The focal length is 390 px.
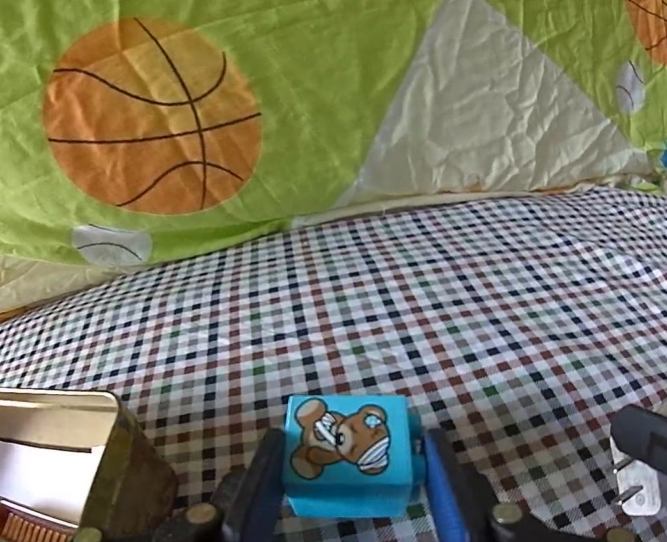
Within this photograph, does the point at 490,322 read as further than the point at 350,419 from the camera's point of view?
Yes

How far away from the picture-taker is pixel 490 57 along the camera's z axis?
0.924ft

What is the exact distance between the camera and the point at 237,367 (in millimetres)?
208

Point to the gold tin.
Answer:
[135, 466]

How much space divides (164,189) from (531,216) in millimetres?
310

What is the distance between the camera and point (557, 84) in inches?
12.06

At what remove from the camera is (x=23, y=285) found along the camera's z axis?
0.28 m

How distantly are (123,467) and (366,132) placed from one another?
0.892 feet

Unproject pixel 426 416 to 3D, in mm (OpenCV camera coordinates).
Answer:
(43, 66, 166)

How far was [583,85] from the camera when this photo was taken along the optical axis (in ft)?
1.02

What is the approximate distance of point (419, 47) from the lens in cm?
26.6

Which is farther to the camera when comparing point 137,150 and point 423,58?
point 423,58

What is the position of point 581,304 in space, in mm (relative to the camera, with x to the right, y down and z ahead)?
(164, 16, 222)

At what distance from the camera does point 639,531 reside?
9.4 cm

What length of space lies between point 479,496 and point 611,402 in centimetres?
13.2

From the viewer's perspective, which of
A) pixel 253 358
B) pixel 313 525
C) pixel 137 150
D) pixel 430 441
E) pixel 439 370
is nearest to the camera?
pixel 430 441

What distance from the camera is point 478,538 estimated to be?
61 millimetres

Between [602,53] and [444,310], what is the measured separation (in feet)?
1.14
